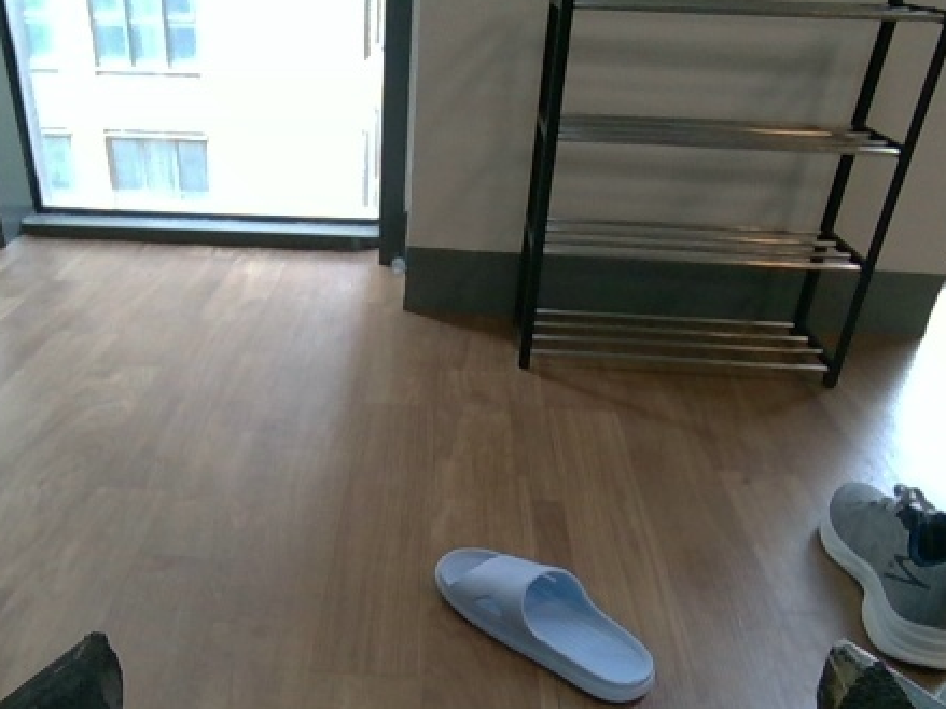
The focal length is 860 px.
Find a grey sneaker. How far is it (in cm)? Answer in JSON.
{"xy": [899, 546], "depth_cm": 79.6}
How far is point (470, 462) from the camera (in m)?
1.053
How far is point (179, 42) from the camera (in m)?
1.821
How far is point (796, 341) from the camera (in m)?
1.342
